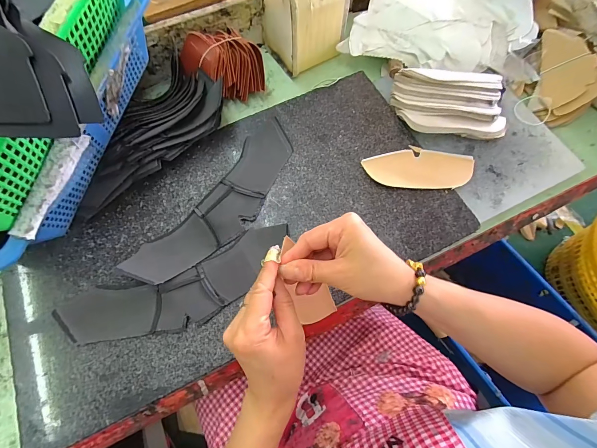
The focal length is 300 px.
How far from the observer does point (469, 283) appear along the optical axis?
0.878 metres

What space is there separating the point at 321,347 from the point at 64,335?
1.209 feet

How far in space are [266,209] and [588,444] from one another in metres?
0.379

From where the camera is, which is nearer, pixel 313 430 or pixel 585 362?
pixel 585 362

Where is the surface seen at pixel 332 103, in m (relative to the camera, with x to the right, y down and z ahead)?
(0.059, -0.205, 0.510)

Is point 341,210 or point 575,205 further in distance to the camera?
point 575,205

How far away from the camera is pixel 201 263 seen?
409mm

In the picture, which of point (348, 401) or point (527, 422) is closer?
point (527, 422)

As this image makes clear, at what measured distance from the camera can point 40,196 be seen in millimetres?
323

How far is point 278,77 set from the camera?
1.888 ft

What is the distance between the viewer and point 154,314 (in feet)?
1.274

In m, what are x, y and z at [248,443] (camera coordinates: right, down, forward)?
(-0.044, 0.193, 0.262)

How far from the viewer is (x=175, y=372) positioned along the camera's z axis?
0.367m

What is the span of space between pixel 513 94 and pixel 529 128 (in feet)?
0.237

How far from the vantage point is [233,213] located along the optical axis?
43.4 centimetres

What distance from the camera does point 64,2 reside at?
0.889 ft

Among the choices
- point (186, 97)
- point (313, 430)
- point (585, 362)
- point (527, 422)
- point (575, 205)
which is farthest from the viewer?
point (575, 205)

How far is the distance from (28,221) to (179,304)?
185mm

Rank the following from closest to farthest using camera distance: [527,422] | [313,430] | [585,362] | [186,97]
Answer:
[527,422] < [585,362] < [313,430] < [186,97]

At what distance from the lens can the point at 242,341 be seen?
9.55 inches

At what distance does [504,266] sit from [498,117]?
411 millimetres

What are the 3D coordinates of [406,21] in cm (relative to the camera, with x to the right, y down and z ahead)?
(19.0, -35.8, 52.8)

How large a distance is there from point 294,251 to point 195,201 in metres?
0.238
